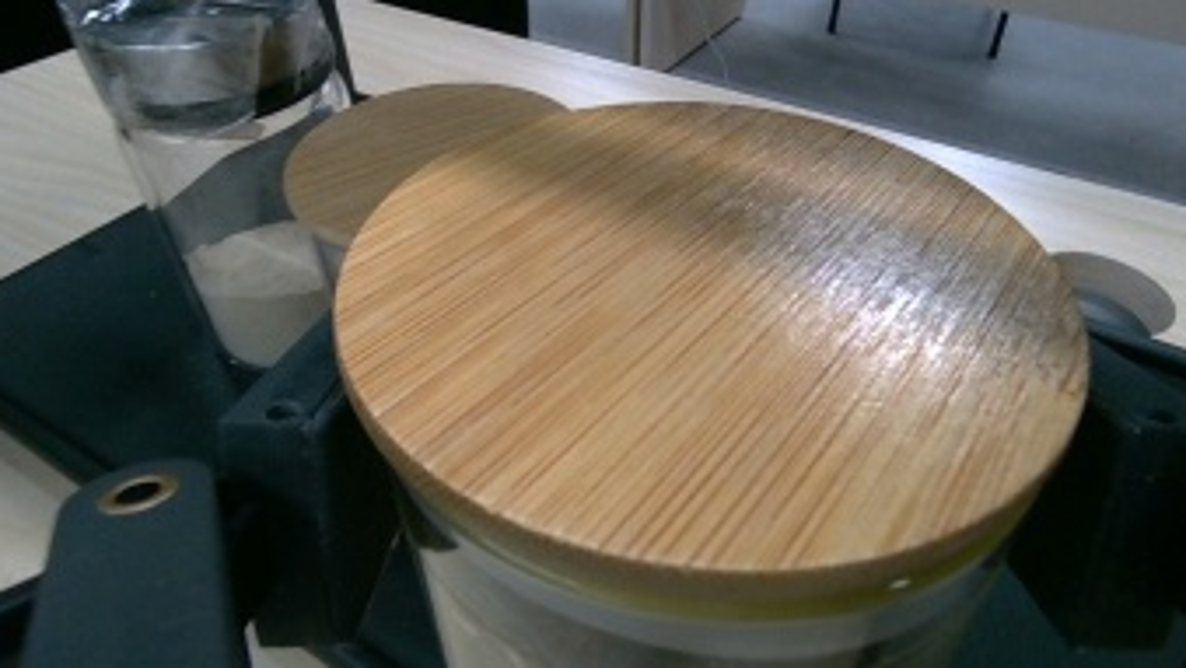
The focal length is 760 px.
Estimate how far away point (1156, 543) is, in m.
0.066
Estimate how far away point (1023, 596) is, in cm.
18.2
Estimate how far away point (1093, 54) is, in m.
2.005
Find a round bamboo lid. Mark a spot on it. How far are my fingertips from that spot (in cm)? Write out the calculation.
Where the fingertips would meet: pixel (670, 332), depth ≈ 11.2 cm
Round bamboo lid: pixel (711, 337), depth ≈ 5.6 cm
Ahead = object depth − fingertip depth = 5.6 − 11.2 = -5.6 cm
Right of the fingertips ≈ -0.1 cm
Down from the fingertips ≈ -0.4 cm
Total distance = √(ahead² + right² + down²) = √((-5.6)² + (-0.1)² + (-0.4)²) = 5.6 cm
